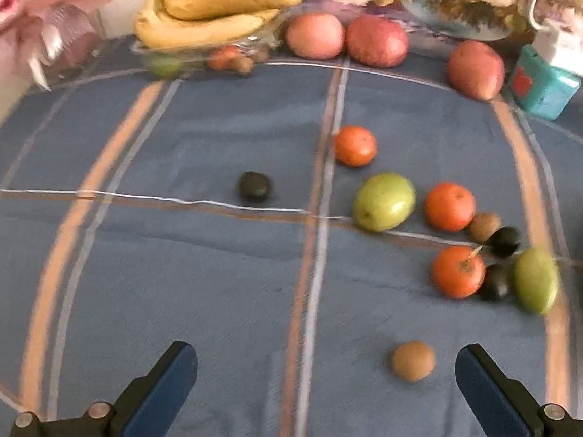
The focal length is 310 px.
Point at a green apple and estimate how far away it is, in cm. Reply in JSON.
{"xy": [384, 202], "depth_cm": 21.7}
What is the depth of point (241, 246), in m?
0.23
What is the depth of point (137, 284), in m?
0.21
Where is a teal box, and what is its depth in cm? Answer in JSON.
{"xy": [544, 88], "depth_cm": 29.6}
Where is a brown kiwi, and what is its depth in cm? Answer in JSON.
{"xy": [412, 361], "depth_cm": 18.0}
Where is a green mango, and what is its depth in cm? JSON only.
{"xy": [536, 279], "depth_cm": 19.9}
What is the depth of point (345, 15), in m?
0.34
